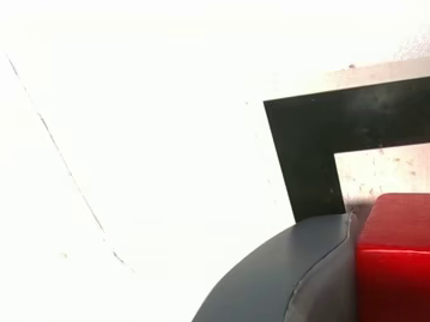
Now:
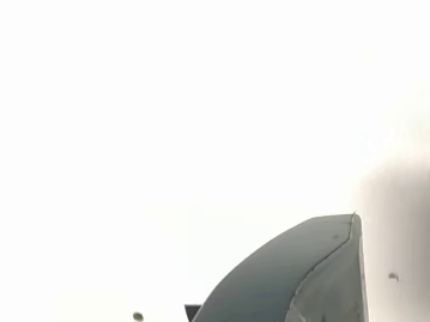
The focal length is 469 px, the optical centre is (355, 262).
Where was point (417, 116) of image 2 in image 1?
out of view
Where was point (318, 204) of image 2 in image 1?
out of view
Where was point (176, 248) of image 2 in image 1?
out of view
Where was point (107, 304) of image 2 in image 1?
out of view
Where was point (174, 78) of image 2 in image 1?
out of view
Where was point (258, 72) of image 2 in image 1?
out of view
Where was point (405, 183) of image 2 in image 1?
out of view
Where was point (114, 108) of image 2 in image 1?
out of view
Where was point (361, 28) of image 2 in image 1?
out of view
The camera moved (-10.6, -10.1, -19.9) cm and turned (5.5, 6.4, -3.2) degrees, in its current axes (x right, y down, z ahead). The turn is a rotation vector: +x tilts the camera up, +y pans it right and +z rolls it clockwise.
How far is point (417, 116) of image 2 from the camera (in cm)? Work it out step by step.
Match in image 1: out of view, so can't triangulate
Estimated depth ≈ 26.6 cm
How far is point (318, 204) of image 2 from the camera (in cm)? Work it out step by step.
Match in image 1: out of view, so can't triangulate
Estimated depth ≈ 29.7 cm
